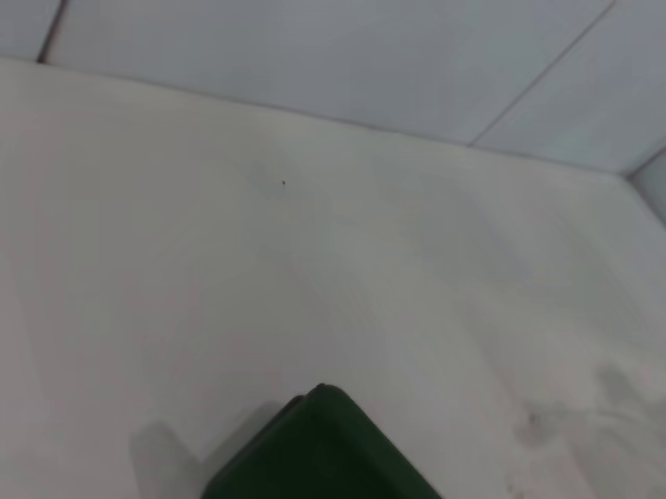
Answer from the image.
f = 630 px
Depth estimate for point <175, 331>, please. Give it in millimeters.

303 mm

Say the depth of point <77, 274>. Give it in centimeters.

29.3 cm

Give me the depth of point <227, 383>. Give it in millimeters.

301 mm

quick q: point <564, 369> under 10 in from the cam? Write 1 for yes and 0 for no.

0

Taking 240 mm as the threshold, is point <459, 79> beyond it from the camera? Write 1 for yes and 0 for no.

1

